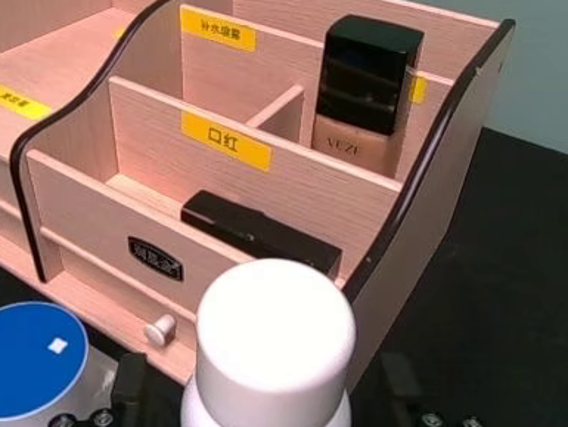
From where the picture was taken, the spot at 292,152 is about 0.249 m away.
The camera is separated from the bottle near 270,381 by 0.120 m.
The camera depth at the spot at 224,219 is 0.271 m.
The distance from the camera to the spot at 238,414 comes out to 0.127 m.
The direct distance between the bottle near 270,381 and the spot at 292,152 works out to 0.142 m.
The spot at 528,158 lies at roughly 0.440 m from the camera.
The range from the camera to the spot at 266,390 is 0.120 m.
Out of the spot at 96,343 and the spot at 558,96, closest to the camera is the spot at 96,343.
